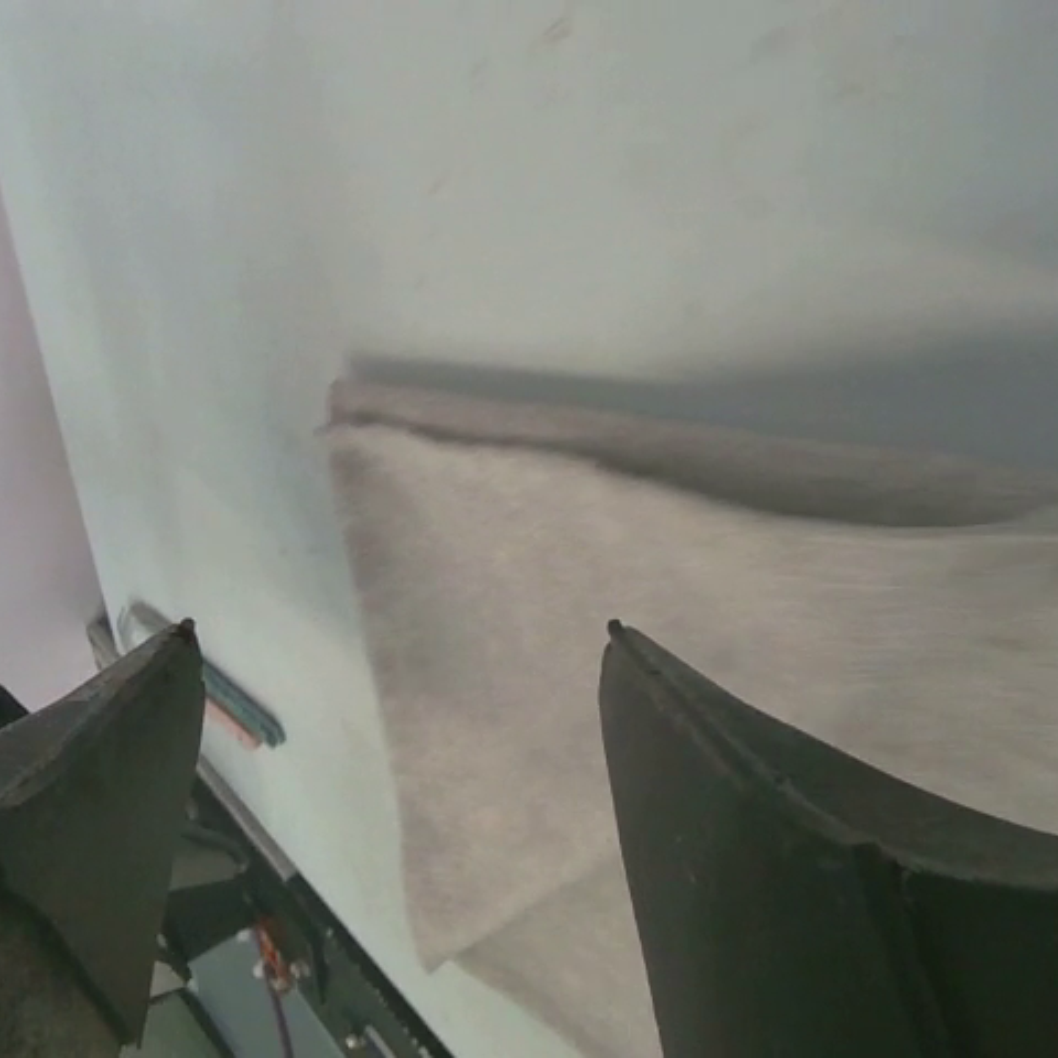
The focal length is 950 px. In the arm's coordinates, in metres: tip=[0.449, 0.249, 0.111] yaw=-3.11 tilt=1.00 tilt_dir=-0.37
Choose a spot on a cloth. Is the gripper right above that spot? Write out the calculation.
Cloth: at (955, 611)
Spot straight below the gripper: (781, 472)
Gap right in the image ~ 0.041 m
Gap up in the image ~ -0.011 m
Image right, in the arm's axes = (cos(yaw), sin(yaw)) = (cos(-3.11), sin(-3.11)) = (-1.000, -0.032)
Image up, in the arm's axes = (-sin(yaw), cos(yaw)) = (0.032, -1.000)
Move = gap right * image right + gap up * image up = 0.041 * (-1.000, -0.032) + (-0.011) * (0.032, -1.000) = (-0.041, 0.010) m
Goal = tip + move = (0.449, 0.249) + (-0.041, 0.010) = (0.408, 0.259) m
Distance to move = sqrt((-0.041)**2 + 0.010**2) = 0.042 m
Lined up (within 0.02 m)? 0.042 >= 0.02, so no
